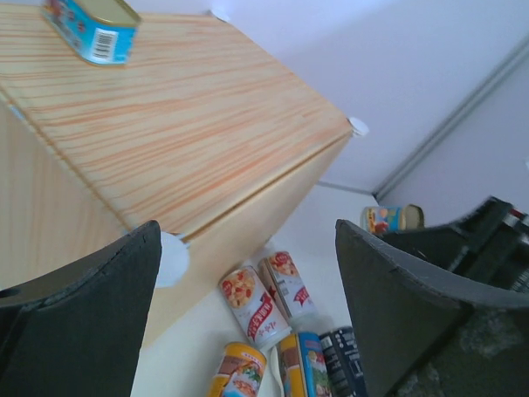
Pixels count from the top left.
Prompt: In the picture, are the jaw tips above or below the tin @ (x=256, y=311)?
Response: above

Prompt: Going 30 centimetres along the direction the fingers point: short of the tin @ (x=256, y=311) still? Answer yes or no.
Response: no

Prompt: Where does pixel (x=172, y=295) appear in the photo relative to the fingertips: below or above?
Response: below

